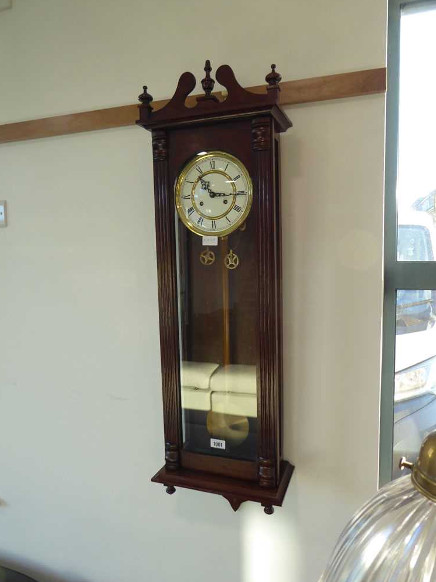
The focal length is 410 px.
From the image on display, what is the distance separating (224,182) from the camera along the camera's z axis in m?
1.04

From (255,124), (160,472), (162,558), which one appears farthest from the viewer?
(162,558)

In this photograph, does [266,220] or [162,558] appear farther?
[162,558]

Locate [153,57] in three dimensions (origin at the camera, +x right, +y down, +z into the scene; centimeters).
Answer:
(-19, -69, 122)

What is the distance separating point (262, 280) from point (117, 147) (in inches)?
25.6

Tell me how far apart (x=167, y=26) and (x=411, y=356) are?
1185mm

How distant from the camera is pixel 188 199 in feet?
3.50

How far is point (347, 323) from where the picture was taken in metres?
1.11

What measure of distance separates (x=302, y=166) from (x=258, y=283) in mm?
350

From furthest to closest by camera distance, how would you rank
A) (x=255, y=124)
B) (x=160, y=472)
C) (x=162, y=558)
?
(x=162, y=558)
(x=160, y=472)
(x=255, y=124)

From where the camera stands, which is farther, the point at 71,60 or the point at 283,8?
the point at 71,60

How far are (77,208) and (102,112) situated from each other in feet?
1.01

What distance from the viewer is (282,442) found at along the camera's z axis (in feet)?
3.83

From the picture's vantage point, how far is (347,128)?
42.0 inches

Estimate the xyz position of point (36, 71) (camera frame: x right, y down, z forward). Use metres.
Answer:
(-0.60, -0.72, 1.36)

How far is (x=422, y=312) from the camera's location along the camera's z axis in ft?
3.82

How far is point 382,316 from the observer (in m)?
1.11

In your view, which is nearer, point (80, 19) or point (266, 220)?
point (266, 220)

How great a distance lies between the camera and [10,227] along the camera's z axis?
145 cm

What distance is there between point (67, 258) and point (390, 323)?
1031mm

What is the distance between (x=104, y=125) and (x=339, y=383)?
3.38ft

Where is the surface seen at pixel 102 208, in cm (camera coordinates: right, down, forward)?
(-37, -26, 131)

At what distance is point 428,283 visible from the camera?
1122 millimetres
